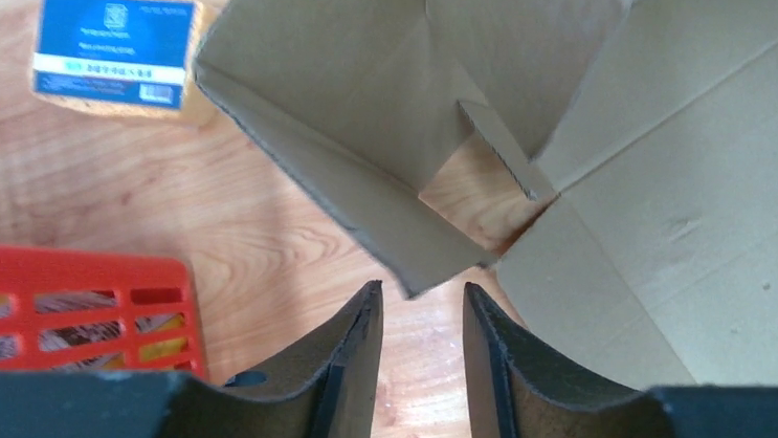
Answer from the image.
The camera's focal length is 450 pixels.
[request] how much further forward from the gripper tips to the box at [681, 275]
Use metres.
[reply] 0.052m
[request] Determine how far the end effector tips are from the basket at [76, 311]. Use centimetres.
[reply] 15.6cm
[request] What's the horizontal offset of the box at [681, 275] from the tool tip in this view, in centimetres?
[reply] Right by 13.3cm
